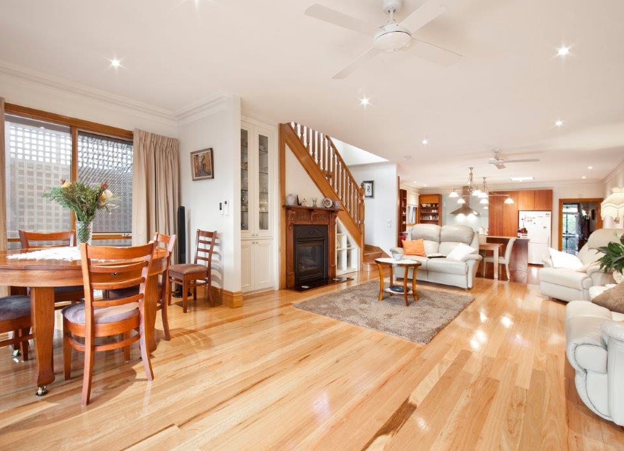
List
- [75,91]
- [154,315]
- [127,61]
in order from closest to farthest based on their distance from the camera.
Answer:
[154,315] → [127,61] → [75,91]

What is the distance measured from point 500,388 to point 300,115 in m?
3.86

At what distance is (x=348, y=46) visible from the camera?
2.64m

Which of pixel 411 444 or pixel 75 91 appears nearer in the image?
pixel 411 444

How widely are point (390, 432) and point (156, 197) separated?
4.11 meters

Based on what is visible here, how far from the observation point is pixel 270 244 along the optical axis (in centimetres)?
479

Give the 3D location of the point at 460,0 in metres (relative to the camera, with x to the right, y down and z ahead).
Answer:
(0.82, -1.24, 1.64)

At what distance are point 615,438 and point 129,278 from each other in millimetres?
3051

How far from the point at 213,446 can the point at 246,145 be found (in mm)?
3715

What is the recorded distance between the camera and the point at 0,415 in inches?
68.9

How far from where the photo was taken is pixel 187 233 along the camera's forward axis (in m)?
4.61

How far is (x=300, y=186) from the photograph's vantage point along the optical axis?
5.35 meters

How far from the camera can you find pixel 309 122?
470cm

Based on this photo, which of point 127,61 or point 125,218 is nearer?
point 127,61

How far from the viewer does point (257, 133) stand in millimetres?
4547

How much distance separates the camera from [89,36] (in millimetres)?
2610

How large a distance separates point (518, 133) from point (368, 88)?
10.1 feet

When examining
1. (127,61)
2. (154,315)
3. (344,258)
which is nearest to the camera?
(154,315)

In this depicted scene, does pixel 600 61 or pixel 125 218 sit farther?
pixel 125 218

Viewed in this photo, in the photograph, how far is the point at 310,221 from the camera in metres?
5.32

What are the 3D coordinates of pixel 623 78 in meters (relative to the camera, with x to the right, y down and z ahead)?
(3.12, -1.47, 2.95)

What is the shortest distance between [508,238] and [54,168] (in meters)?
7.90

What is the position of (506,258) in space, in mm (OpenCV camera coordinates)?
(3945, 660, 6035)
